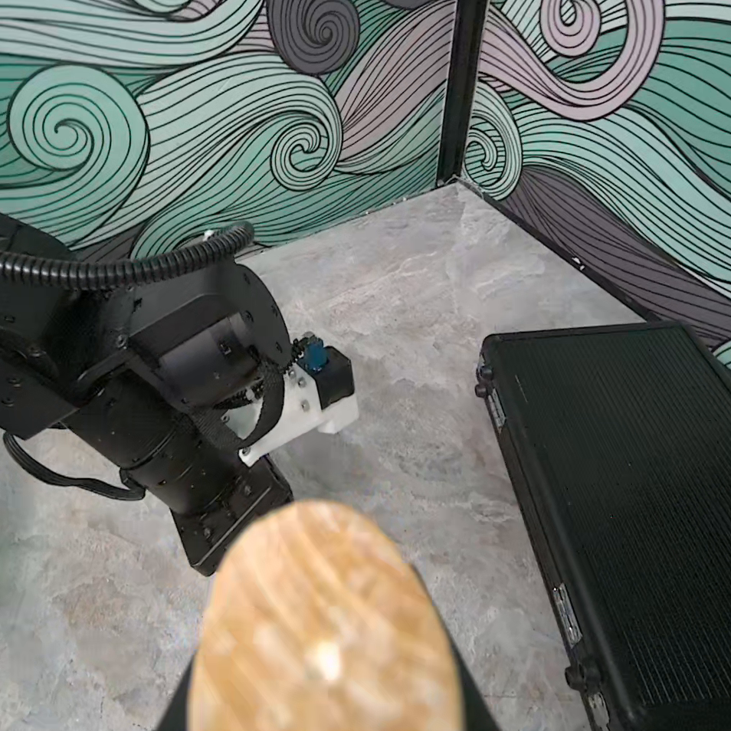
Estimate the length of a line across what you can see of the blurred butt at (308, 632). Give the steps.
Physical size: about 3.6 cm
Edge pixels: (201, 632), (447, 632)
Apparent size = 447 - 201 = 246 px
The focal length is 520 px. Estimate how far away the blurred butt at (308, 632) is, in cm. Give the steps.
Distance from the camera = focal length * physical size / apparent size = 520 * 3.6 / 246 = 7.6 cm
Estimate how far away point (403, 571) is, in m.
0.081
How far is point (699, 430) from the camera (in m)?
0.443
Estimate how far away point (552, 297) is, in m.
0.659
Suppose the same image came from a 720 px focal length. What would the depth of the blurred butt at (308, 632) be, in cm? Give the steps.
Distance from the camera = focal length * physical size / apparent size = 720 * 3.6 / 246 = 10.5 cm
